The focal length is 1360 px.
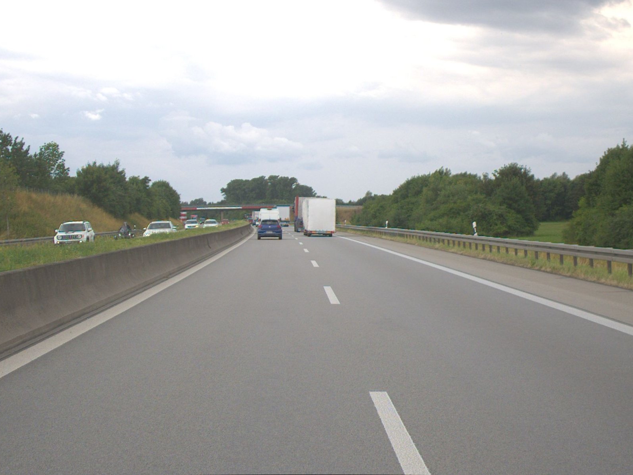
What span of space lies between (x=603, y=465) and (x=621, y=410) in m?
2.48

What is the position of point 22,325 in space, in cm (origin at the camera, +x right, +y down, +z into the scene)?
(-348, 103, 1600)

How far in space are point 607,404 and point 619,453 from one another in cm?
236

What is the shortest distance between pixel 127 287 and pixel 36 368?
463 inches

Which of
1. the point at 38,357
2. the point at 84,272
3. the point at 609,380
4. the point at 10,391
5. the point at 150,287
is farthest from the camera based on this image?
the point at 150,287

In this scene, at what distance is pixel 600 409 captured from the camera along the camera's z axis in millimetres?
10614

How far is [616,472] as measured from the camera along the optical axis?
8062 millimetres

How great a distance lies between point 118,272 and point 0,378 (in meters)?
12.5

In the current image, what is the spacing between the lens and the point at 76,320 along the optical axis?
62.9 feet

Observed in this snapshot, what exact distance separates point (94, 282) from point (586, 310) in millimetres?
7922

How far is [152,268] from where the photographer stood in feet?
98.8

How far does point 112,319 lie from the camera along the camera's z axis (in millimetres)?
19368

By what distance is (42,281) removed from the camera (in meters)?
17.8

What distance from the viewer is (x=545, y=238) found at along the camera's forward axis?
143 feet

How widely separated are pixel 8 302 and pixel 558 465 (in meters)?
9.06

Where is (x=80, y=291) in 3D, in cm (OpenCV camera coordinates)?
(-358, 81, 2053)

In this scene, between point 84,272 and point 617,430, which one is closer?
point 617,430

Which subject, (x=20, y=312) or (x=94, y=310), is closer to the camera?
(x=20, y=312)

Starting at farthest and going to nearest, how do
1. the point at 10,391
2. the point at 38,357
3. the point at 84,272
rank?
1. the point at 84,272
2. the point at 38,357
3. the point at 10,391

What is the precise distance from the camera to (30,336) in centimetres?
1597

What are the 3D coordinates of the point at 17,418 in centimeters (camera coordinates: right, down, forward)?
(-221, 133, 1000)

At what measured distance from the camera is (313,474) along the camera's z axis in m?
7.97

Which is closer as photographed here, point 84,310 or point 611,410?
point 611,410
